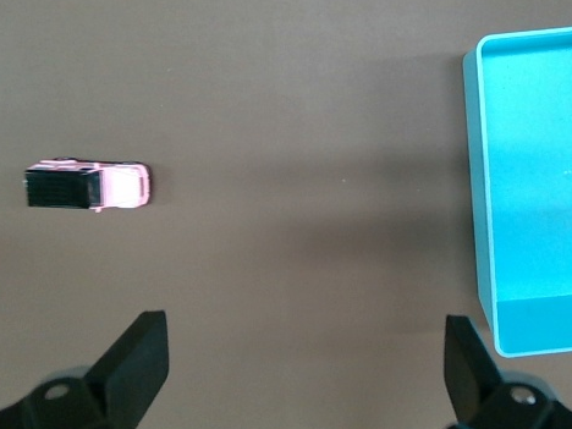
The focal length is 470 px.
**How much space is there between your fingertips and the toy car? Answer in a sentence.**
Distance is 405 mm.

